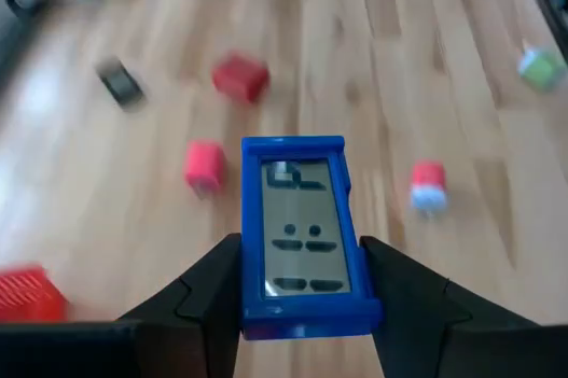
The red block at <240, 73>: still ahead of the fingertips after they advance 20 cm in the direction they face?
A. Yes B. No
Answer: A.
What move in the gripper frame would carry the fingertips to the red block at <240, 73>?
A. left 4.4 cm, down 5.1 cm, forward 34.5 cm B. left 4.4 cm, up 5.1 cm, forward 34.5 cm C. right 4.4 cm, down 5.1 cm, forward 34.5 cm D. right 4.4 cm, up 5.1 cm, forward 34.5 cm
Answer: B.
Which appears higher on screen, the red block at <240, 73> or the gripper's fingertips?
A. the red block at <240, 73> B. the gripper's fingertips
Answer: A.
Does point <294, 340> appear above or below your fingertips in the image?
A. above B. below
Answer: B.
